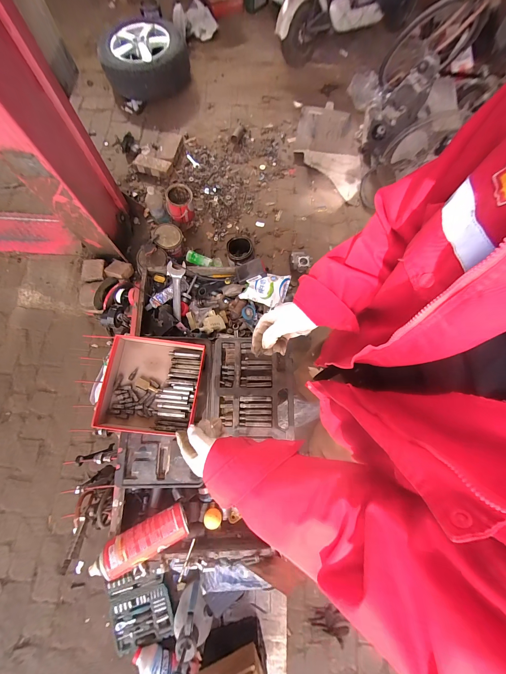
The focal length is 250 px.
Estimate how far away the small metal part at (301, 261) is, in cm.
151.1
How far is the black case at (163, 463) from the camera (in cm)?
56.2
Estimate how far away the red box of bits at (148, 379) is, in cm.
58.1
